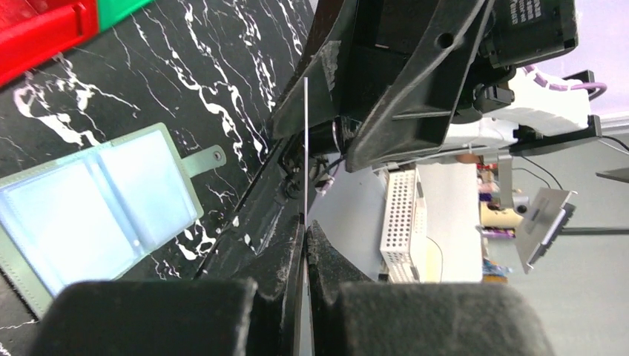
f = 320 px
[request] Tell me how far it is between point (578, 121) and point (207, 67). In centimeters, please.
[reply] 46.9 cm.
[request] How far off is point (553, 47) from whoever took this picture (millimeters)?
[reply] 212 mm.
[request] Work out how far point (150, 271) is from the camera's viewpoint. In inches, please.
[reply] 11.5 in.
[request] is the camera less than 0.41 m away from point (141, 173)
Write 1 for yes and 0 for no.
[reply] 1
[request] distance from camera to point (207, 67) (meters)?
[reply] 0.376 m.
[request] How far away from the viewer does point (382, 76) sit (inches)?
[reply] 8.1 in.
